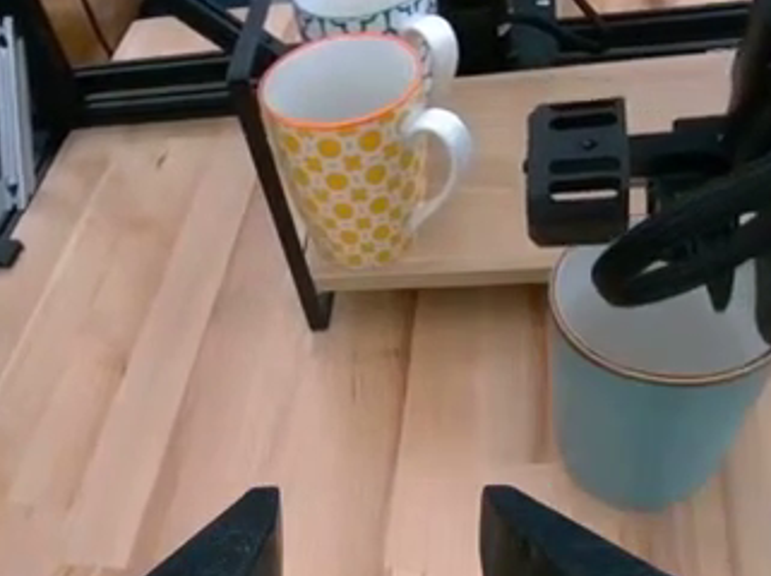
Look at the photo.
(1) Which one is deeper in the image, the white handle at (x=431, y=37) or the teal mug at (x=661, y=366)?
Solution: white handle
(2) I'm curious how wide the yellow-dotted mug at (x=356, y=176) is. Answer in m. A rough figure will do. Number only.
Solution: 0.08
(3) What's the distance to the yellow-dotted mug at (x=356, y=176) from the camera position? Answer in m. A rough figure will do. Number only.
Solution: 0.39
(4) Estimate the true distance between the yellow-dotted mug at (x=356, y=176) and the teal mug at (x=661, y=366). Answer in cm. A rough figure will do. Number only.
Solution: 18
